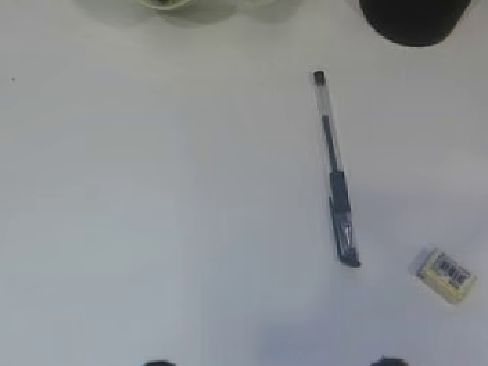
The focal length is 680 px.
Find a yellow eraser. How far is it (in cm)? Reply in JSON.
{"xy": [442, 272], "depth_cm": 43.7}
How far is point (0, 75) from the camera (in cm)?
44.9
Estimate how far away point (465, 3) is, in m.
0.50
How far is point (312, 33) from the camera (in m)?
0.51
